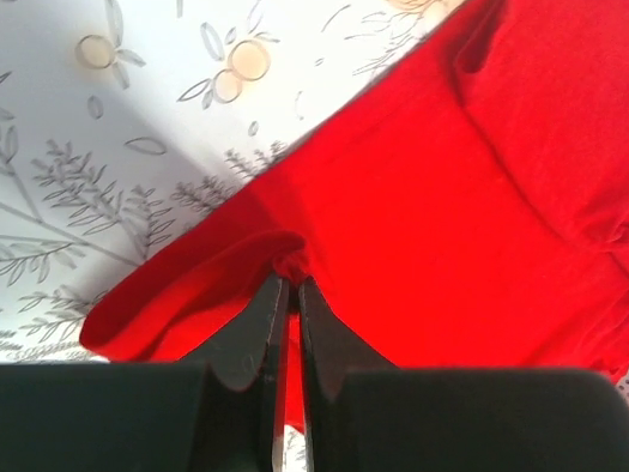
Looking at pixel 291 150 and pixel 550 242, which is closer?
pixel 291 150

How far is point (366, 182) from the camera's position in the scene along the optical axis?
0.621 feet

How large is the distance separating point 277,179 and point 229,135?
0.085 feet

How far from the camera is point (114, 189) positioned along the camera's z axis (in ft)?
0.450

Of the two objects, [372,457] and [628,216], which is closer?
[372,457]

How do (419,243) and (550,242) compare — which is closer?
(419,243)

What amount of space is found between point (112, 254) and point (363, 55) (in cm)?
10.5

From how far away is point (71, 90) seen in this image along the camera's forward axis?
0.116 m

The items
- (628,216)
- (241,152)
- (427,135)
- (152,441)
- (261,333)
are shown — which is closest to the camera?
(152,441)

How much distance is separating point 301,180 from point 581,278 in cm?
27.6

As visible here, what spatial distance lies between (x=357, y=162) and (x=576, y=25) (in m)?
0.108

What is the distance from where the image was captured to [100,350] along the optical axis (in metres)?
0.159

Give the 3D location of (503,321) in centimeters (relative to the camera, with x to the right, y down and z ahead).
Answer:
(12.9, 5.8, 32.6)

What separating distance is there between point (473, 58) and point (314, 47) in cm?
6.1

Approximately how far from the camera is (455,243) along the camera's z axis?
0.246 meters

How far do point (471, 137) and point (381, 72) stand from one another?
62mm

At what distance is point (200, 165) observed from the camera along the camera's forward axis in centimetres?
14.7

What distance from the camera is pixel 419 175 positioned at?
7.97 inches

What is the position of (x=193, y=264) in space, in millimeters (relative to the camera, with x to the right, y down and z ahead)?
(-42, 10, 161)

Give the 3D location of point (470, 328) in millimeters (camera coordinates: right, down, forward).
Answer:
(100, 60, 308)

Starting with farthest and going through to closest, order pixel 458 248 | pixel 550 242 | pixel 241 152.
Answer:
pixel 550 242 → pixel 458 248 → pixel 241 152

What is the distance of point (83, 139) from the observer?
0.124 meters

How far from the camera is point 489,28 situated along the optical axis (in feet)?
0.538
